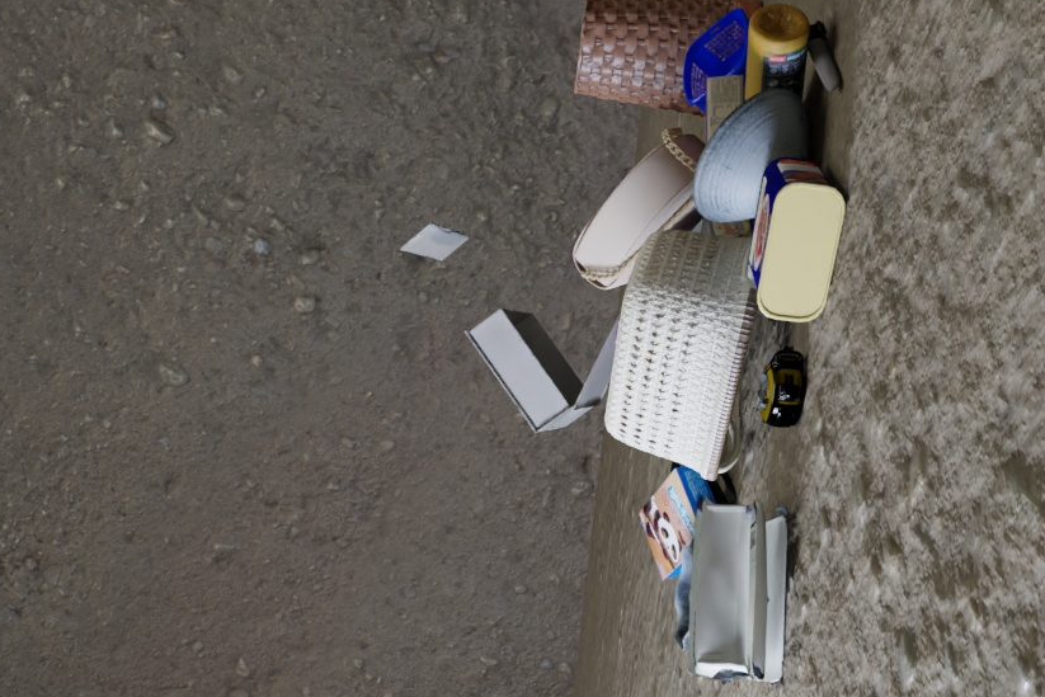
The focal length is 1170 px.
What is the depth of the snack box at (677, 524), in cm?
131.5
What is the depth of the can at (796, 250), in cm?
96.5
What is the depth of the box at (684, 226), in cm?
148.4
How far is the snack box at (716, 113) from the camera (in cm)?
122.4
